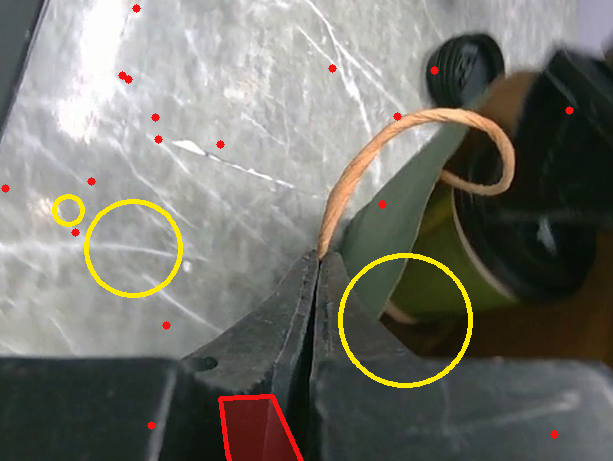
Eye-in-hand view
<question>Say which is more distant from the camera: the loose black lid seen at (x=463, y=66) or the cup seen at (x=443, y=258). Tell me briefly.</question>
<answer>The more distant is the loose black lid.</answer>
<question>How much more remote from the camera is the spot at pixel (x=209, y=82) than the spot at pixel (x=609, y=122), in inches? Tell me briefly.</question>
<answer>Estimated 9.6 inches.</answer>
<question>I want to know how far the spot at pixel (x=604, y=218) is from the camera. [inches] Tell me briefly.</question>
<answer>The depth is 7.0 inches.</answer>
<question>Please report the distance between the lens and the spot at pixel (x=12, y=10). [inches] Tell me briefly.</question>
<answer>I'd estimate 13.1 inches.</answer>
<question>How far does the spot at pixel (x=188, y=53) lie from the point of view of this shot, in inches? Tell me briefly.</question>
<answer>About 15.9 inches.</answer>
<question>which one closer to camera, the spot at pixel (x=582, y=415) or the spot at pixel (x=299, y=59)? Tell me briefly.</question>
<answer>That would be the spot at pixel (x=582, y=415).</answer>
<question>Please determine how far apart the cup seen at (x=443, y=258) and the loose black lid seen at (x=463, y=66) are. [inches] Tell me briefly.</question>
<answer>Around 14.6 inches.</answer>
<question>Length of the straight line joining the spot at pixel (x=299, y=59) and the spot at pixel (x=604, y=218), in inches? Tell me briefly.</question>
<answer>I get 13.5 inches.</answer>
